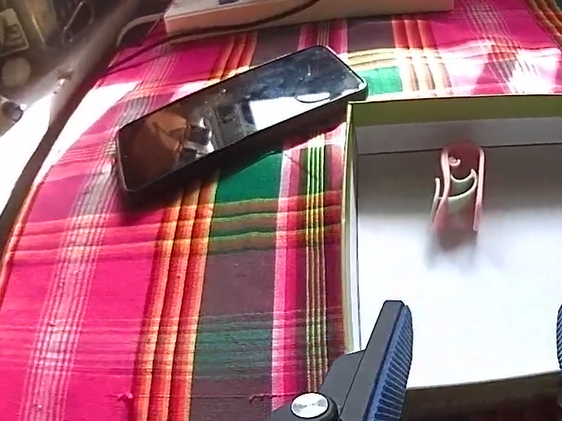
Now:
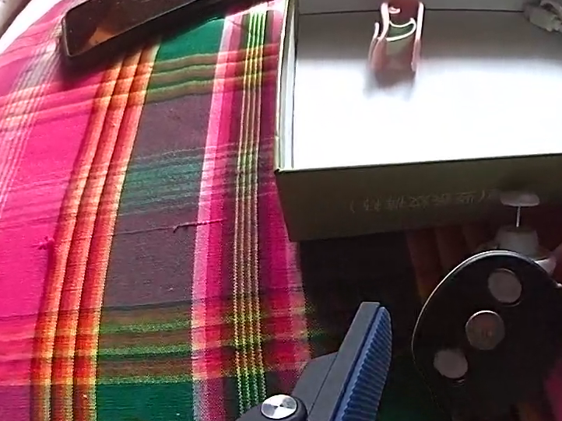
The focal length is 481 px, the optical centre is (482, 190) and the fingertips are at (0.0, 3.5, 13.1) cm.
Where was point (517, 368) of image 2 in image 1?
out of view
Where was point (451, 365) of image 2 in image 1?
out of view
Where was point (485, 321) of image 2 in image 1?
out of view
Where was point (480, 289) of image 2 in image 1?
out of view
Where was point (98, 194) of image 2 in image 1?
[171, 352]
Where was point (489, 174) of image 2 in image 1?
[550, 383]
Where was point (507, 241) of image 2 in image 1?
out of view
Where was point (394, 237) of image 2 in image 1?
out of view
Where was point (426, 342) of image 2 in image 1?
out of view
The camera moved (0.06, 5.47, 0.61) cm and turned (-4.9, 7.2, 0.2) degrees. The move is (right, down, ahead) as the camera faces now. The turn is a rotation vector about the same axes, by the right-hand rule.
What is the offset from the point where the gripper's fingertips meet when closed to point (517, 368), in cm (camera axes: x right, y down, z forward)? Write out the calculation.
Match in image 1: out of view, so can't triangulate
Depth by eye ≈ 12.7 cm
Right of the camera ≈ 1.0 cm
Down from the camera ≈ 4.9 cm
Offset = (right, down, depth) - fingertips = (1.0, 4.9, 12.7) - (0.0, 3.5, 13.1) = (1.0, 1.4, -0.4) cm
Is that point where the fingertips would close? maybe
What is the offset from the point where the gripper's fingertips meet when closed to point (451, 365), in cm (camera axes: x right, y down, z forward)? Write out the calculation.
Match in image 1: out of view, so can't triangulate
Depth by eye ≈ 12.6 cm
Right of the camera ≈ -0.9 cm
Down from the camera ≈ 4.8 cm
Offset = (right, down, depth) - fingertips = (-0.9, 4.8, 12.6) - (0.0, 3.5, 13.1) = (-0.9, 1.3, -0.5) cm
Is that point where the fingertips would close? maybe
